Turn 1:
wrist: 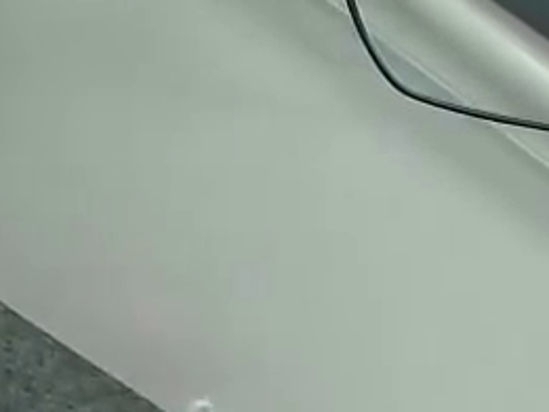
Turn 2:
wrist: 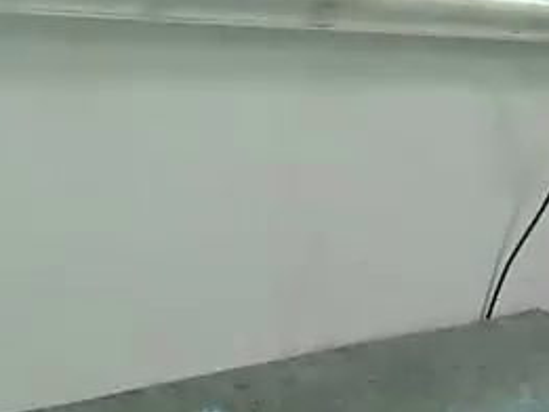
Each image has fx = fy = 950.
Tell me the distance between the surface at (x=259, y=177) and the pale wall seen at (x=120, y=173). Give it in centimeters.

14.0 cm

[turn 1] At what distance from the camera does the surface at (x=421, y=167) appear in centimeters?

35.5 cm

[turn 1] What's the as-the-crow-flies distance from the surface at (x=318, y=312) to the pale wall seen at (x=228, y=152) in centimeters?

8.3 cm

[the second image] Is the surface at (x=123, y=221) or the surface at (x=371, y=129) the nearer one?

the surface at (x=123, y=221)

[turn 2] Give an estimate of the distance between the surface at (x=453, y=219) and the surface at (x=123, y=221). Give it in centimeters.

39.9 cm

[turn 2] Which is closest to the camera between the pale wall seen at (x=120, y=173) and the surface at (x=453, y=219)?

the pale wall seen at (x=120, y=173)

